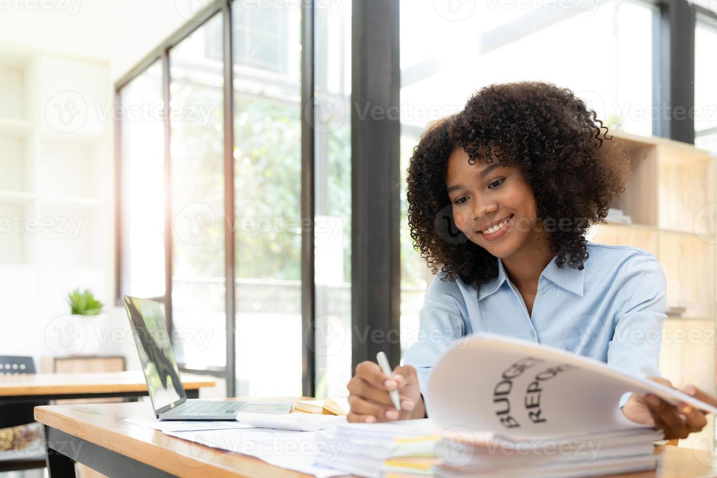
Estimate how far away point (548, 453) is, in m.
0.641
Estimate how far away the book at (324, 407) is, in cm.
128.1
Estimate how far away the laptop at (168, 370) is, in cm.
127.5
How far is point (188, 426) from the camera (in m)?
1.100
